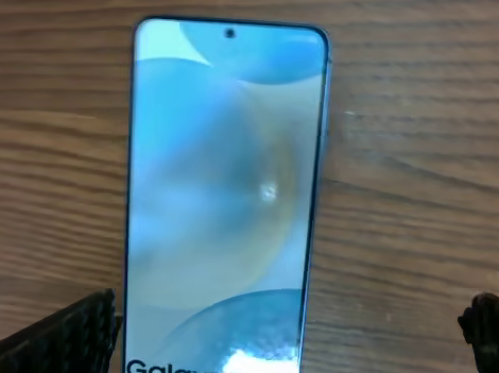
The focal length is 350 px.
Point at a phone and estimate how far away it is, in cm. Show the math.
Position in the image: (223, 191)
Endpoints: (127, 197), (315, 206)
Size in the image = √((315 - 127)² + (206 - 197)²) = 188 px
Actual size ≈ 7.4 cm
Depth = focal length · actual size / size in the image = 350 · 7.4 / 188 = 13.8 cm
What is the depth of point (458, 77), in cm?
13.3
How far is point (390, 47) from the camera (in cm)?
13.3
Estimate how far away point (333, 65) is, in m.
0.14
